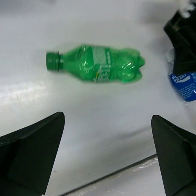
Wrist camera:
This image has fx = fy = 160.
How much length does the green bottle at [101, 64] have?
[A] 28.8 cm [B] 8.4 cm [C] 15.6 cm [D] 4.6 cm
[C]

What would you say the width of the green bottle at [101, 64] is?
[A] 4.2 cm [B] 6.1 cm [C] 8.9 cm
[B]

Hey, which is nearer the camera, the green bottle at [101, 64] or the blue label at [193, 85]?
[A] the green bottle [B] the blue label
[A]

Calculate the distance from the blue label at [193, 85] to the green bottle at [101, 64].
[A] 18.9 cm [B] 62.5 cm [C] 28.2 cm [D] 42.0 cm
[A]

